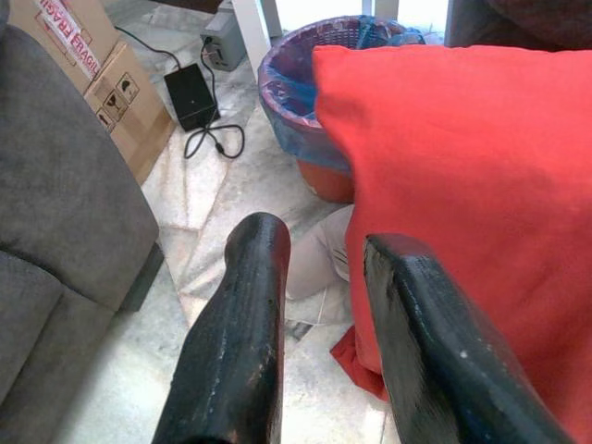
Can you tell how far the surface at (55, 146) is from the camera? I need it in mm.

457 millimeters

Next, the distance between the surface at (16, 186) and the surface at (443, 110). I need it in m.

0.453 meters

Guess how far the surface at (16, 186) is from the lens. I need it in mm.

423 millimeters

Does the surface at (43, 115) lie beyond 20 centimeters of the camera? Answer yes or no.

yes

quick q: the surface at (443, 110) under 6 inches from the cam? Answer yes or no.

no

